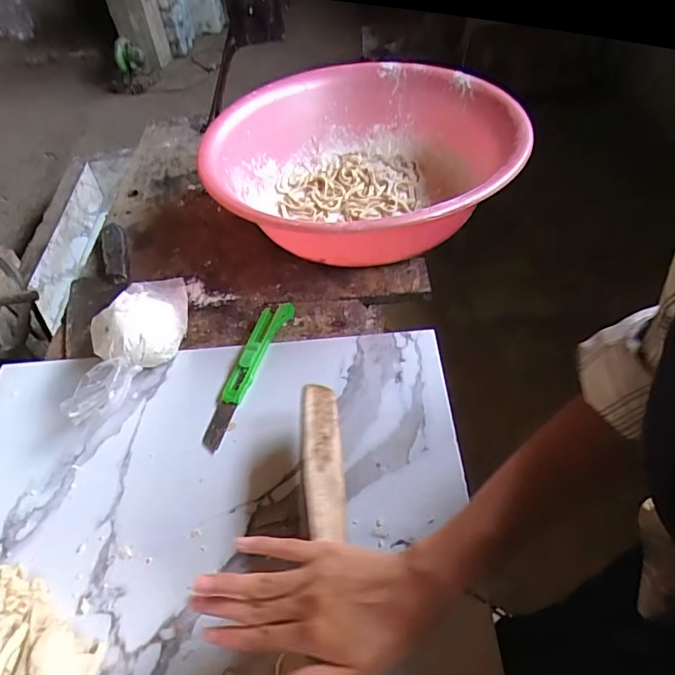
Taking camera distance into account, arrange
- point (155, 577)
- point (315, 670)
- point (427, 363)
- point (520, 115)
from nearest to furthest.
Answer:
point (315, 670) → point (155, 577) → point (427, 363) → point (520, 115)

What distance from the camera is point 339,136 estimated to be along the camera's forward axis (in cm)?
82.1

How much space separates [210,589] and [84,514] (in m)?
0.179

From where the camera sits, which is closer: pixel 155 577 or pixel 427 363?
pixel 155 577

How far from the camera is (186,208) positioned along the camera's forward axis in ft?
2.570

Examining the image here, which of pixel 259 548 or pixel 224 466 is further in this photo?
pixel 224 466

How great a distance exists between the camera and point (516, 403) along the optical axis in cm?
168.1

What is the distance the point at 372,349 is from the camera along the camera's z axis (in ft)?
1.801

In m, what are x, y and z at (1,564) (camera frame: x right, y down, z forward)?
(-0.288, 0.195, 0.435)

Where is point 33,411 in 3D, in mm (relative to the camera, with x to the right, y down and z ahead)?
(-320, 78, 535)

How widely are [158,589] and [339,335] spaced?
30.3 cm

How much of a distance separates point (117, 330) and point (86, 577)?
22.7cm

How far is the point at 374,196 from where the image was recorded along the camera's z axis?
734 mm

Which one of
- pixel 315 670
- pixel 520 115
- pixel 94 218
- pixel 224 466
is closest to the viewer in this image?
pixel 315 670

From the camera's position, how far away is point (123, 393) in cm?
52.7

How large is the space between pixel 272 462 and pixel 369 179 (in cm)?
47.2

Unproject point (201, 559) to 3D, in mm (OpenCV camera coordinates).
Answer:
(-114, 186, 426)

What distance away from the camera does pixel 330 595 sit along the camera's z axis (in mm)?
335

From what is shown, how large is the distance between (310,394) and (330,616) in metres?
0.186

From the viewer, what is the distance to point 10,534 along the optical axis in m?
0.453

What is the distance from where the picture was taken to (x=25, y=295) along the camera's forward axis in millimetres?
873

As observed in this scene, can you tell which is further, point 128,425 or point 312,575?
point 128,425

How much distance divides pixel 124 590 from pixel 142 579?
0.015 meters
